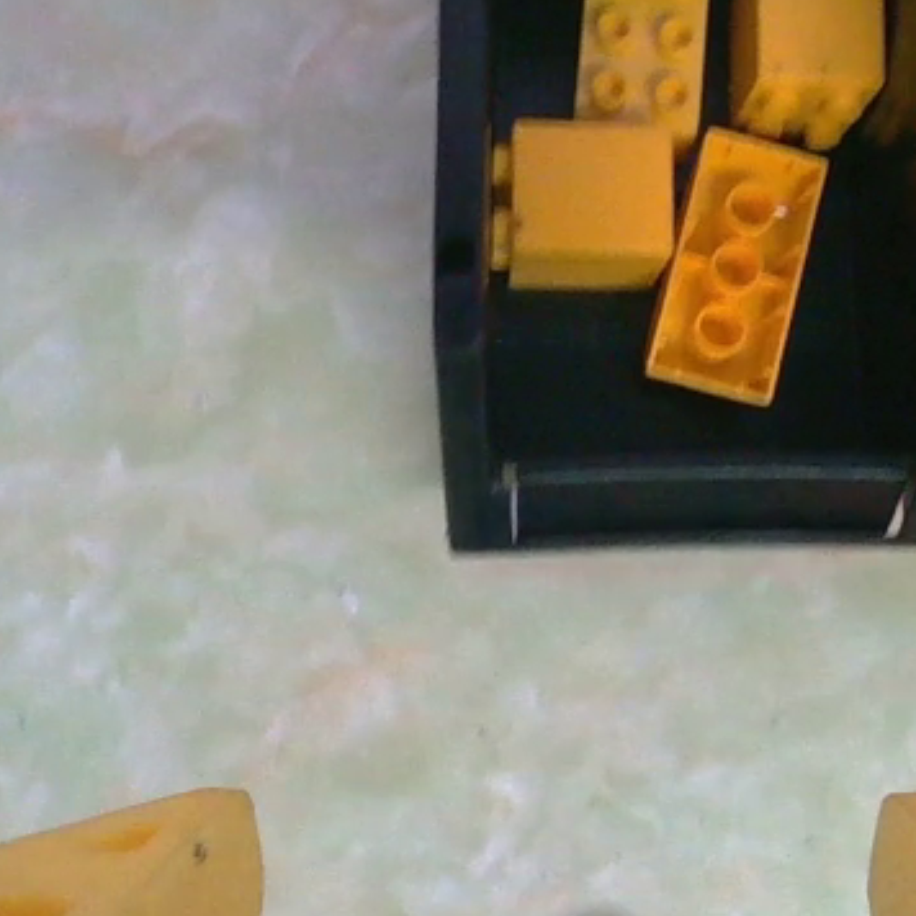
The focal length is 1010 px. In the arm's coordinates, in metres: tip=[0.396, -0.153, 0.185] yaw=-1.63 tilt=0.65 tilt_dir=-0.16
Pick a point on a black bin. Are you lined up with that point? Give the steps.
Black bin: pixel (472, 400)
Going straight down, the gripper lands at: (517, 668)
Offset right in the picture ~ -0.012 m
Offset up in the picture ~ 0.056 m
Picture right, in the arm's axes = (cos(yaw), sin(yaw)) = (cos(-1.63), sin(-1.63)) = (-0.059, -0.998)
Picture up, in the arm's axes = (-sin(yaw), cos(yaw)) = (0.998, -0.059)
Move = offset right * picture right + offset up * picture up = -0.012 * (-0.059, -0.998) + 0.056 * (0.998, -0.059) = (0.057, 0.009) m
Goal = tip + move = (0.396, -0.153) + (0.057, 0.009) = (0.453, -0.144) m
Distance to move = sqrt(0.057**2 + 0.009**2) = 0.058 m
Lined up (within 0.02 m)? 0.058 >= 0.02, so no
